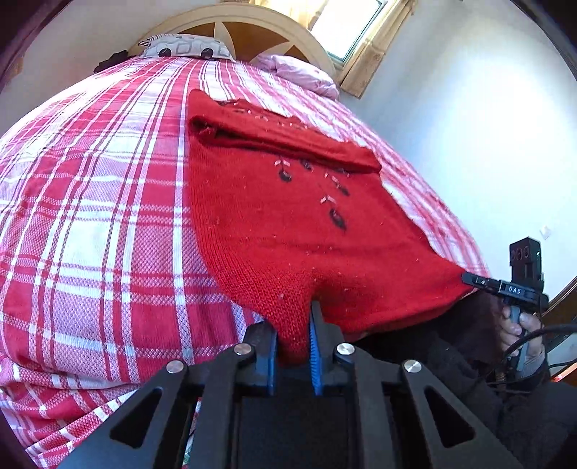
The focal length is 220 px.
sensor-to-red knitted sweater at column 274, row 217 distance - 22.1 centimeters.
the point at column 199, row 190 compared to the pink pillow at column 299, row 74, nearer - The point at column 199, row 190.
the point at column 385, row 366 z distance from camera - 7.0 centimeters.
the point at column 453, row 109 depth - 123.8 centimeters.
